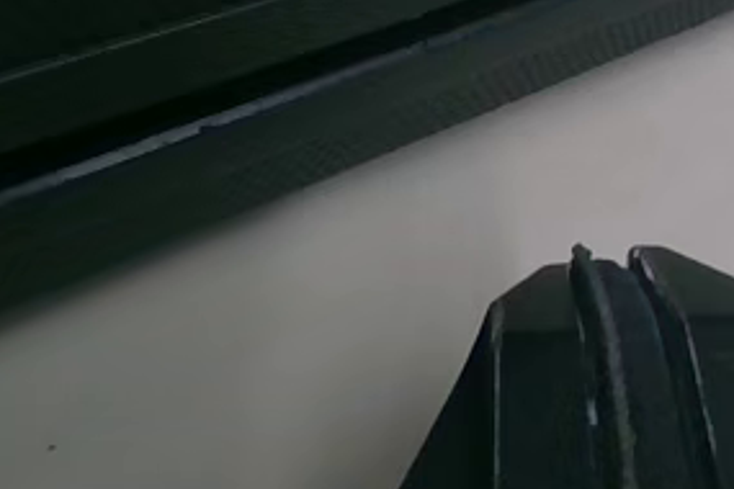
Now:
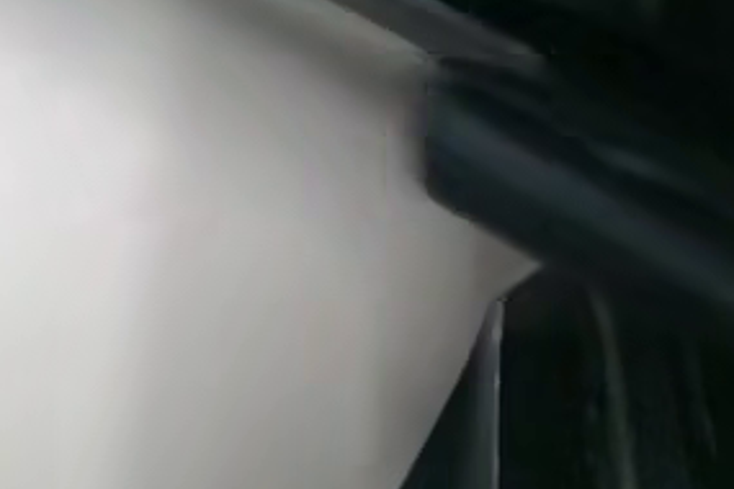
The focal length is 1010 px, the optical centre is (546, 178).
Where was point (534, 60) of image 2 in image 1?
moved
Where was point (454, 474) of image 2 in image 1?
on the gripper
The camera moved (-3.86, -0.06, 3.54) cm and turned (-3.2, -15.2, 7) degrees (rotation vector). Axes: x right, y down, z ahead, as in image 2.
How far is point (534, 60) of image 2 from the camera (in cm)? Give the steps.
Match in image 1: it moved, so can't triangulate
Depth: about 6.3 cm
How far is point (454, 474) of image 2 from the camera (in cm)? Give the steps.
Match in image 1: it moves with the camera, so can't triangulate
Depth: about 6.4 cm
